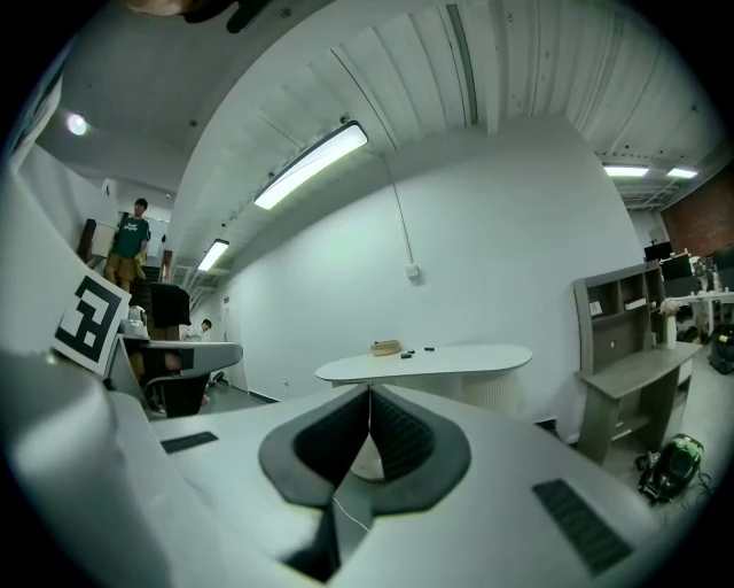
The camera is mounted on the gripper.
Find the distance between the table seen at 424,363 and the camera. [mm] No need to be exact.
839 millimetres
Okay, how far behind the point at 521,326 does the point at 321,193 sit (mm)? No need to be exact.
902 millimetres
Camera distance of the point at 493,232 (mm)? No need to be exact.
1034 millimetres
How much distance separates the camera from the point at 288,238 (mm)? No need to be exact.
2030 millimetres
how far away is the point at 437,139 from the camera in this shot
[mm] No need to be exact.
1235 millimetres
Estimate how far from the lens the point at 319,160 is. [mm] No need to be exact.
1096 millimetres
